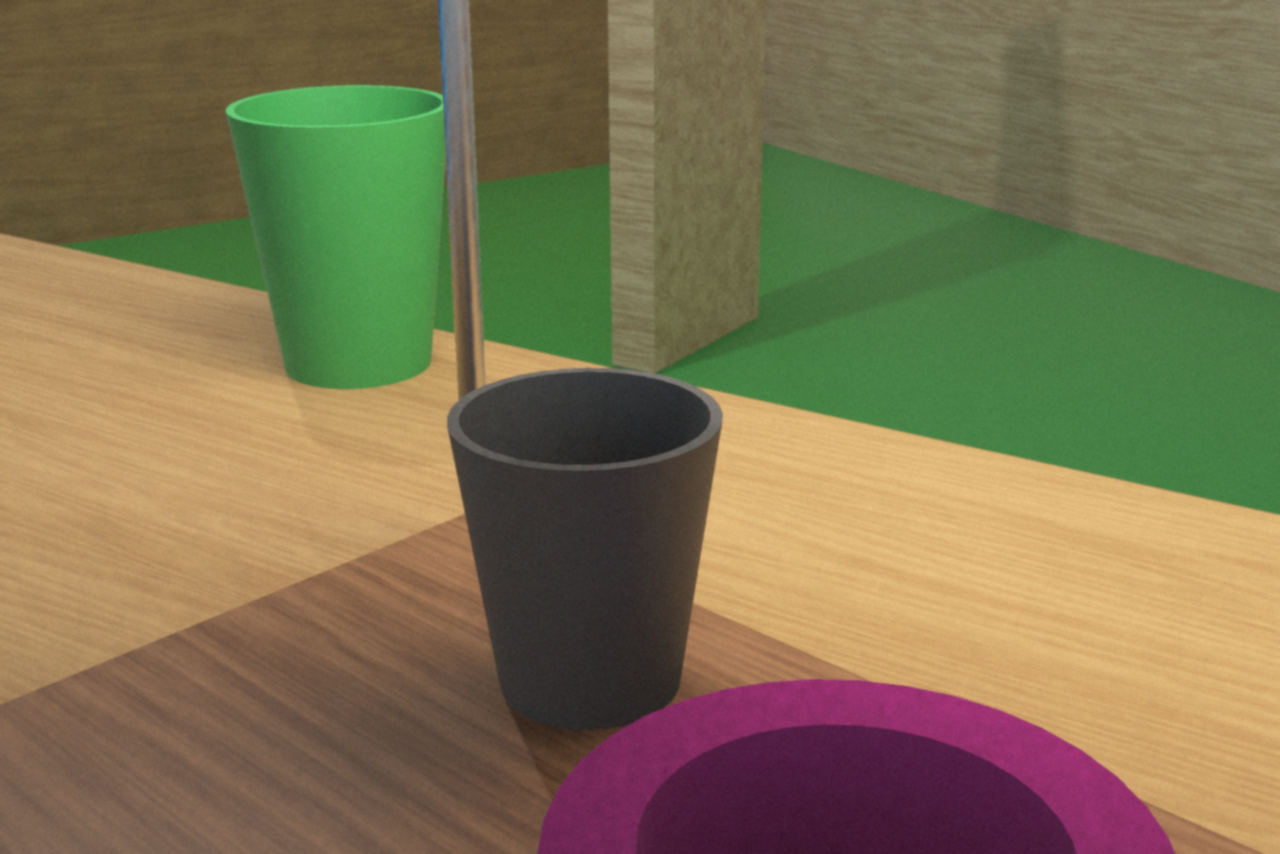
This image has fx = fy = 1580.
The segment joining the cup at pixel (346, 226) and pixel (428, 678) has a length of 25.7 cm.
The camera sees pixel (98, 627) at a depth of 47.2 cm.
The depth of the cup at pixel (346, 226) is 62.2 cm.
